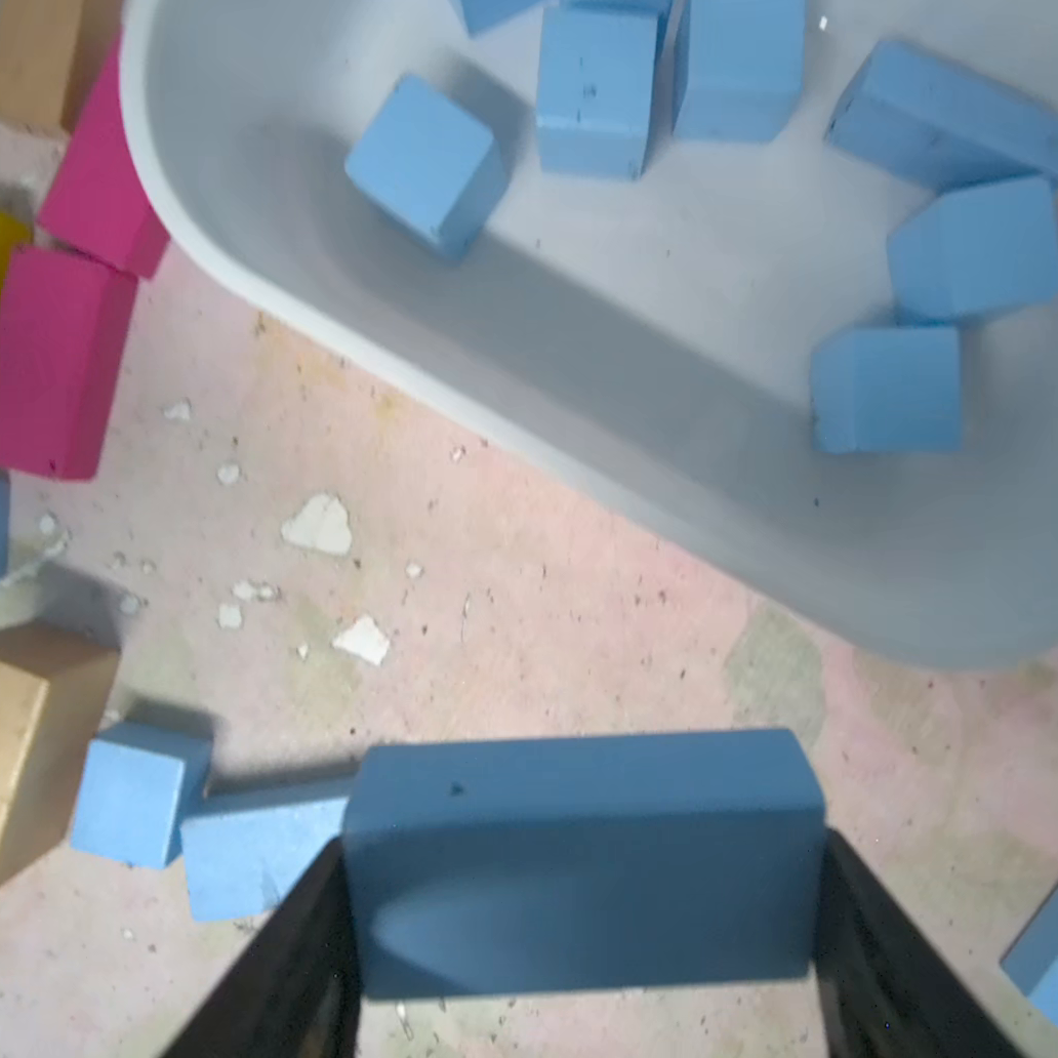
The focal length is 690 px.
the depth at the blue block at (569, 863) in inches?
3.3 in
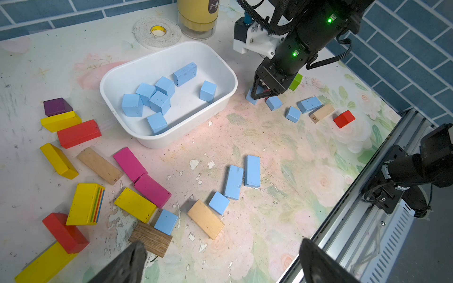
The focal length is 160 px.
the depth at the small blue block at (164, 225) in inches?
10.1 in
